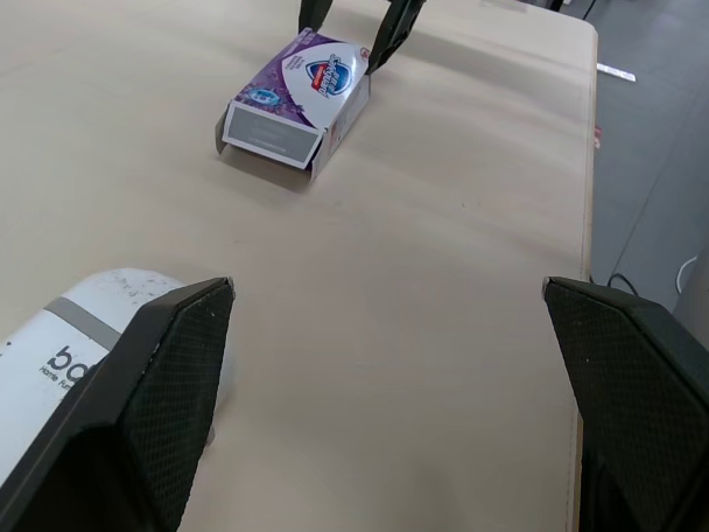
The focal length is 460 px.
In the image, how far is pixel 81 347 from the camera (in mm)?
134

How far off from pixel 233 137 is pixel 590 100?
30.7 cm

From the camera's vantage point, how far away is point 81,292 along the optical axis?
145mm

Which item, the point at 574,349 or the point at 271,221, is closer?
the point at 574,349

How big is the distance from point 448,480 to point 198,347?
108 millimetres

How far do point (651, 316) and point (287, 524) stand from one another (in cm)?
11.5

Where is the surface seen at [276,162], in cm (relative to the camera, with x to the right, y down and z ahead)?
(-4.5, -5.9, 26.0)

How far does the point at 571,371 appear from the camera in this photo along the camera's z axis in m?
0.09

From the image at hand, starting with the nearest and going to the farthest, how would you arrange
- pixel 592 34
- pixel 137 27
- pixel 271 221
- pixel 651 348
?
1. pixel 651 348
2. pixel 271 221
3. pixel 137 27
4. pixel 592 34

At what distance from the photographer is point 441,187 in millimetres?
268

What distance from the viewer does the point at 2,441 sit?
11.3 cm

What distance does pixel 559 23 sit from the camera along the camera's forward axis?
516 millimetres

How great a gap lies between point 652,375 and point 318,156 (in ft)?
0.69

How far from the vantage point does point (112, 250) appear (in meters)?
0.20

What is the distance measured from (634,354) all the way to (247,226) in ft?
0.59

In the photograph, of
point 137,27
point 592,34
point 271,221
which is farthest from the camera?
point 592,34

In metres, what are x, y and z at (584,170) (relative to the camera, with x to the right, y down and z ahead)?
(0.156, -0.064, 0.307)

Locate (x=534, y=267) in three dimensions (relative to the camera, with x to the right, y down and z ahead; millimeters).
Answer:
(93, 1, 234)

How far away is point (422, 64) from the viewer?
1.251 feet

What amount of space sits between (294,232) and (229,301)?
12.3 centimetres

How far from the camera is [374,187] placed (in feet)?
0.85

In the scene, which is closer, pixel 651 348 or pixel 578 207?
pixel 651 348

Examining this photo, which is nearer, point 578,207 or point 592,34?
point 578,207
